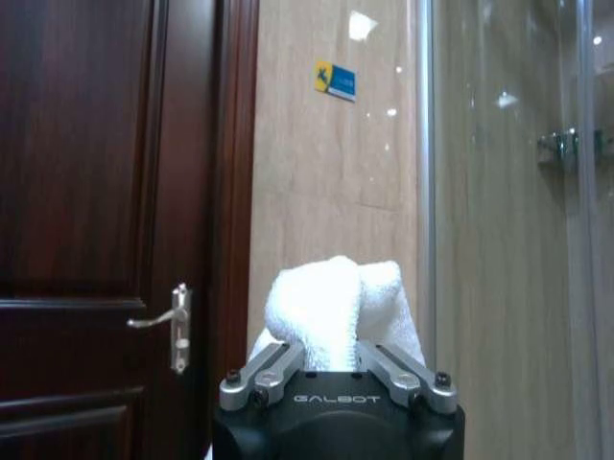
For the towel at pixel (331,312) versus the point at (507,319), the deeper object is the point at (507,319).
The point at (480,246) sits 1077 mm from the camera.
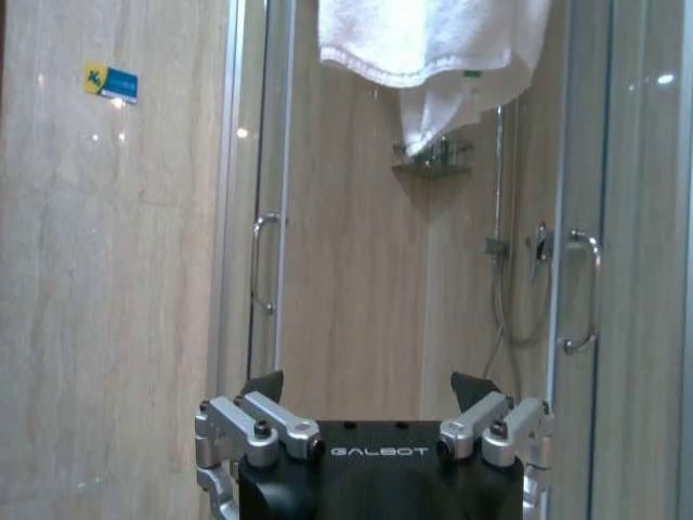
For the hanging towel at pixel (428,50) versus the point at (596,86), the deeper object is the point at (596,86).
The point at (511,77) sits 492 mm from the camera.
